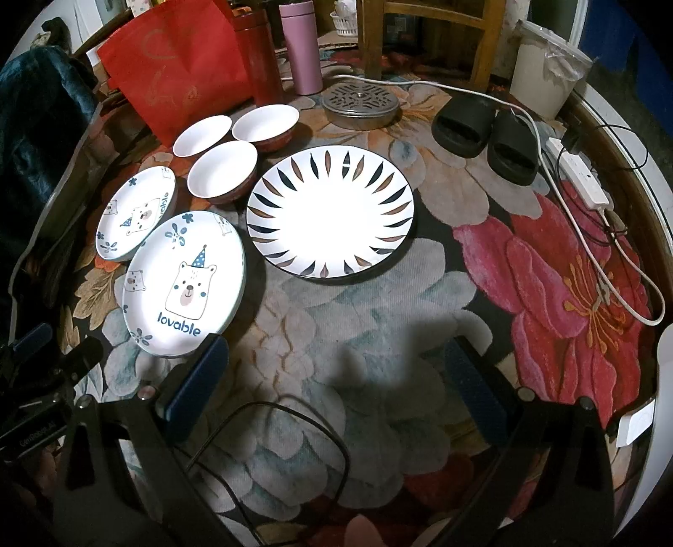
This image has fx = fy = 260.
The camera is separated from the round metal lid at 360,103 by 37.8 centimeters.
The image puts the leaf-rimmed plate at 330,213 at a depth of 32.2 centimeters.
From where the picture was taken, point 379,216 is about 30.7 centimeters away.
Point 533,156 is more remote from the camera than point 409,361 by 7.2 centimeters.
